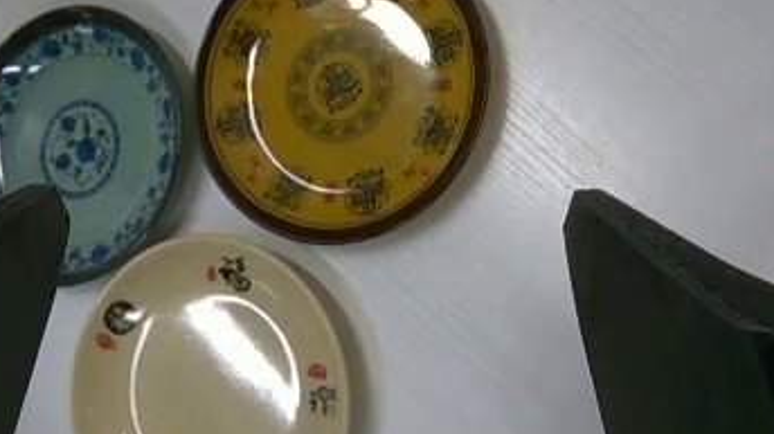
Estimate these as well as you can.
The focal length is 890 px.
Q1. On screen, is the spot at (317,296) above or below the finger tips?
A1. The spot at (317,296) appears below the finger tips in the image.

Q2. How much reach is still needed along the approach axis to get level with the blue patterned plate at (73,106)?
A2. It's 225 mm.

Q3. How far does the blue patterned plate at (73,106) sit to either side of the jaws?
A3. Estimate: 146 mm left.

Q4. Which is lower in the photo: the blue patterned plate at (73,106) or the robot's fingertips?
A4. In the photo, the robot's fingertips appear lower than the blue patterned plate at (73,106).

